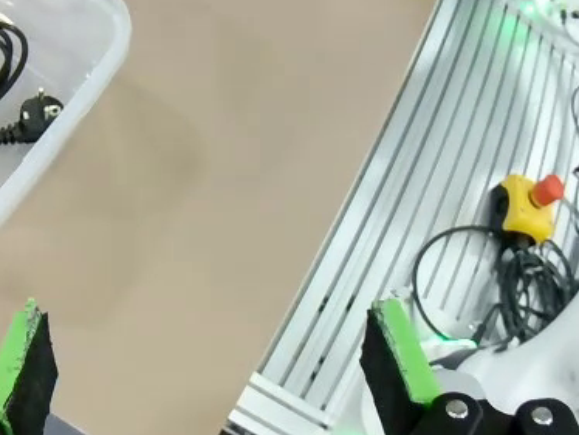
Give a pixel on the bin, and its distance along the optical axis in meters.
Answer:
(85,10), 0.388 meters

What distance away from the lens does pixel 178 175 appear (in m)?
0.48

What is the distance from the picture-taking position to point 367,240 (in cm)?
70.5

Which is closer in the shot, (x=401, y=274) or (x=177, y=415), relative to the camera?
(x=177, y=415)

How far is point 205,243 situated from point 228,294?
4.8 centimetres

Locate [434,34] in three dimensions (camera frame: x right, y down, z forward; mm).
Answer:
(236, -283, 840)

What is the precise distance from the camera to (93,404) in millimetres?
408

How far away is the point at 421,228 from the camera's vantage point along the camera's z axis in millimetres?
738

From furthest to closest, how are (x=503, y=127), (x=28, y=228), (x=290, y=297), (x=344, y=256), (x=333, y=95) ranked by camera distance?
(x=503, y=127), (x=344, y=256), (x=333, y=95), (x=290, y=297), (x=28, y=228)

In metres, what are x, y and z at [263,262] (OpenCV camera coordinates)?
(-0.022, 0.039, 0.490)

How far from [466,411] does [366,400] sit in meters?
0.56

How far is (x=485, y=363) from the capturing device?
1.636ft

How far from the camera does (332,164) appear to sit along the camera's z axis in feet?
1.77

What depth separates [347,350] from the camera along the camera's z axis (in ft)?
2.17

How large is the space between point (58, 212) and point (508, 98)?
0.73m

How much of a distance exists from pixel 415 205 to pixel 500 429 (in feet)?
2.14

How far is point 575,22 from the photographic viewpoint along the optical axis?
93.2 cm

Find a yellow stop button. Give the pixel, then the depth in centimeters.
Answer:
(528, 203), 73.5 centimeters

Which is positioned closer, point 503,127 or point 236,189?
point 236,189
